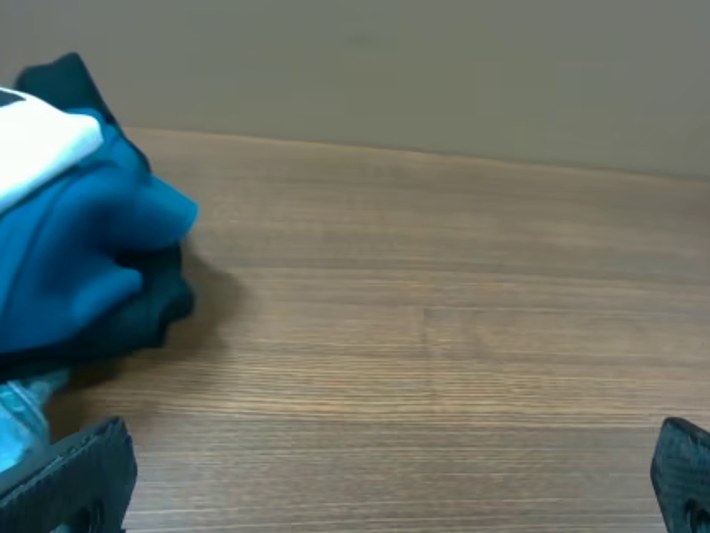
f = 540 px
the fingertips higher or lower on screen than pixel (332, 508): Higher
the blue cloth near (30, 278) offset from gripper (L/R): Left 6in
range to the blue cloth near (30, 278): 9in
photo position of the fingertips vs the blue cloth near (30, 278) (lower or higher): Lower
